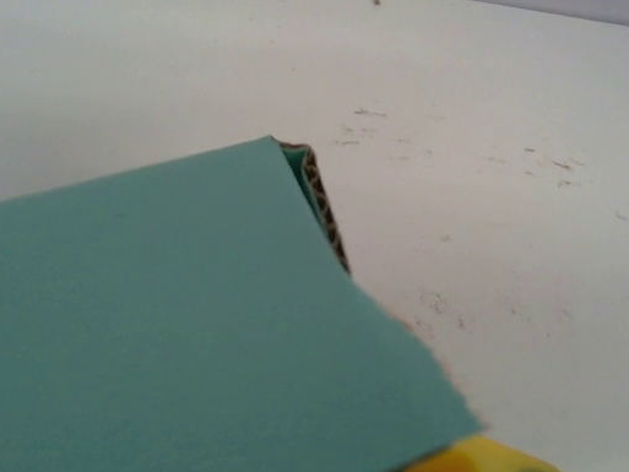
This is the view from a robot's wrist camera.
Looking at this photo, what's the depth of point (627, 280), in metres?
0.290 m.
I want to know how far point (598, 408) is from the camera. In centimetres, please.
24.3 cm.
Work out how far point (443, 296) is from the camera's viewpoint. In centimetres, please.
25.7 cm.
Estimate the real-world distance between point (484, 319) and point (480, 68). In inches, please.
8.1 in.
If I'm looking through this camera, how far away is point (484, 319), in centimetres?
25.6 cm.
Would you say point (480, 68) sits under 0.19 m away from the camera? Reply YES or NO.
NO.
